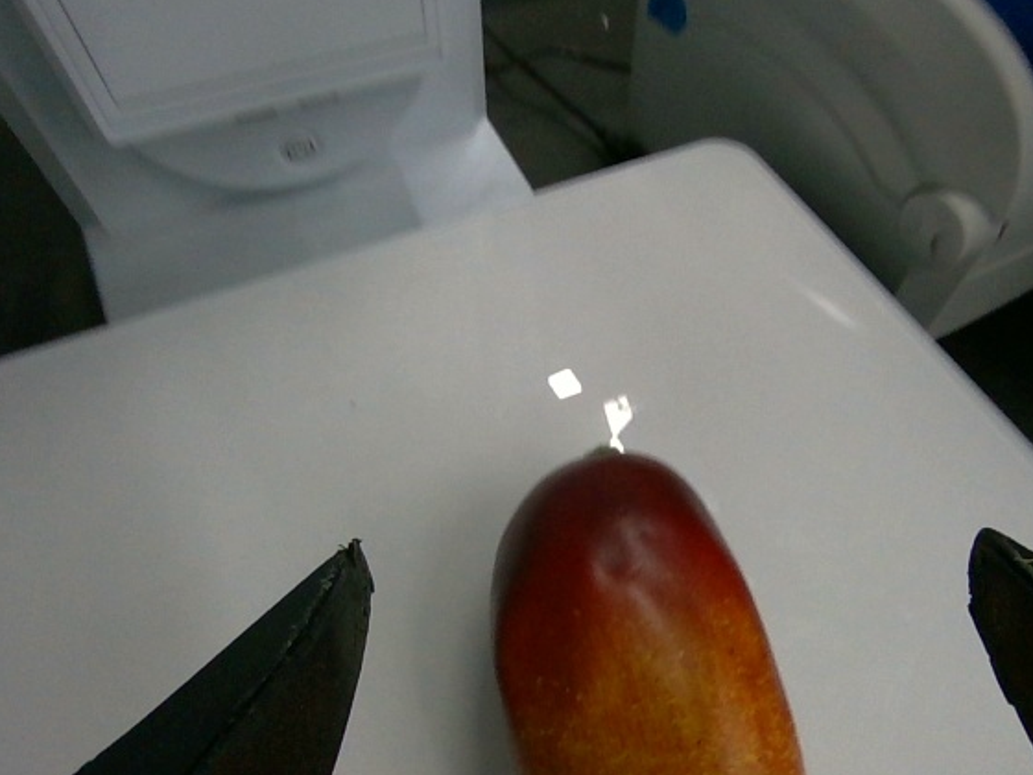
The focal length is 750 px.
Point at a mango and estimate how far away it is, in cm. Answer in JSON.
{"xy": [639, 670], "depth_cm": 14.3}
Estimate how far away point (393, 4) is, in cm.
25.1
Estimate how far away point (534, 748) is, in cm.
14.4
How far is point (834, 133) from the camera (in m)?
0.302
